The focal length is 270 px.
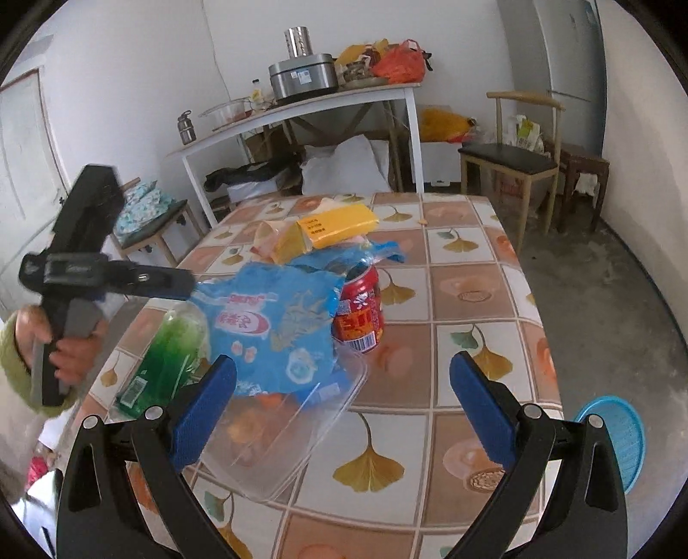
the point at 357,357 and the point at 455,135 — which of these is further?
the point at 455,135

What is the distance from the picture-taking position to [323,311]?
177 mm

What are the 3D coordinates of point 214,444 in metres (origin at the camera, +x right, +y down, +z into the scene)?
(-0.120, 0.153, 0.198)

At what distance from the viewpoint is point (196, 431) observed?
2.64 inches

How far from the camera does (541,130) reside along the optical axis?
3.860 ft

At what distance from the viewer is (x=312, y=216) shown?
23.6cm

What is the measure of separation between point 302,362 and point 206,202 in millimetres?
1452

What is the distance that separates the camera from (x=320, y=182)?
142.7 centimetres

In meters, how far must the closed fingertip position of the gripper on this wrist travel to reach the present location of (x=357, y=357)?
0.127

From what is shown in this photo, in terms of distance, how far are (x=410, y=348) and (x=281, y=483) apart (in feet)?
0.565

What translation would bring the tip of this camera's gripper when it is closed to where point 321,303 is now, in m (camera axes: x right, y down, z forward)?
(-0.014, -0.024, 0.050)

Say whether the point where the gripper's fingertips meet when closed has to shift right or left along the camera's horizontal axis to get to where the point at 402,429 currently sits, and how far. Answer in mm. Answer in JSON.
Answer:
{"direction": "right", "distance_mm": 49}

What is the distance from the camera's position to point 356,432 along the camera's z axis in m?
0.193

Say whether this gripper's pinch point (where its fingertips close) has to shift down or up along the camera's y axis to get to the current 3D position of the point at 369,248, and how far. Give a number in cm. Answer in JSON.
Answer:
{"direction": "up", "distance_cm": 6.6}

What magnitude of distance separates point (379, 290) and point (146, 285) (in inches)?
7.29

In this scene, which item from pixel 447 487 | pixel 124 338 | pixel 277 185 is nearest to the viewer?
pixel 447 487

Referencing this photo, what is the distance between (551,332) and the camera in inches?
27.33

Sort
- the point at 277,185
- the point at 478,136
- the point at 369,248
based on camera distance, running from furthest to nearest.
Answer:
1. the point at 478,136
2. the point at 277,185
3. the point at 369,248

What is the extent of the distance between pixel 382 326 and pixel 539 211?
1537 millimetres

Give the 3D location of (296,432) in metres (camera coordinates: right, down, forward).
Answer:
(-0.039, 0.128, 0.202)

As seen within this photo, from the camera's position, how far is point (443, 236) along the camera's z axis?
1.266 ft

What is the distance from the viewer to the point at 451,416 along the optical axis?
7.24 inches

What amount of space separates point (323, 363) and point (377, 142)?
1.559m

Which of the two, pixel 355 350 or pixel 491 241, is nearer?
pixel 355 350

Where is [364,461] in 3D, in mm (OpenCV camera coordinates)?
(19, 137, 172)

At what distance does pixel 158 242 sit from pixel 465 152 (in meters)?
1.590
